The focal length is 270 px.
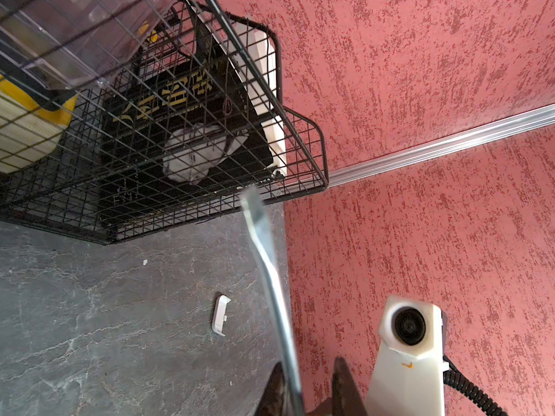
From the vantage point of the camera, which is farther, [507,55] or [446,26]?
[507,55]

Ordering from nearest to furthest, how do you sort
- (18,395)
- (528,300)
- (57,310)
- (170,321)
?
(18,395), (57,310), (170,321), (528,300)

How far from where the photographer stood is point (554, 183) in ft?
1.921

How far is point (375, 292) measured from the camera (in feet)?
2.267

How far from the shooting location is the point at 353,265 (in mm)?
738

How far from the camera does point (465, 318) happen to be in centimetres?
58.3

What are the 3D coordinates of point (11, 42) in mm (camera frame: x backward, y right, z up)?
(-192, -160, 94)

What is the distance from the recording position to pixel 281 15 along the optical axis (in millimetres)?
408

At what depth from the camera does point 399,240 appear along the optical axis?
0.704 m

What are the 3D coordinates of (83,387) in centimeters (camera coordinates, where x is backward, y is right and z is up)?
(-26.4, -17.3, -15.2)

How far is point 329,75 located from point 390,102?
16.5 centimetres

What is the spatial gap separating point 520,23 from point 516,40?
0.036m

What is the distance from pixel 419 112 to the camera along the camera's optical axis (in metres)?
0.607

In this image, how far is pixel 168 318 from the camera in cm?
36.4

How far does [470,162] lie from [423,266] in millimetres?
295

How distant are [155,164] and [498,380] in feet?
2.457

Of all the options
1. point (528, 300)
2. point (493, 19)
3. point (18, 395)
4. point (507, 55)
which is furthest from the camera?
point (528, 300)

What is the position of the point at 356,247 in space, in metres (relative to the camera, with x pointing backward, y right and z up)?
(-0.750, 0.225, -0.105)

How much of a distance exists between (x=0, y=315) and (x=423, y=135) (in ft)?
2.602

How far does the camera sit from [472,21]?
0.417 m

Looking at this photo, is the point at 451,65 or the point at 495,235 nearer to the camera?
the point at 451,65

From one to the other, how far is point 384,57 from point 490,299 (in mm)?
549

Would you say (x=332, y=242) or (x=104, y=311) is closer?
(x=104, y=311)
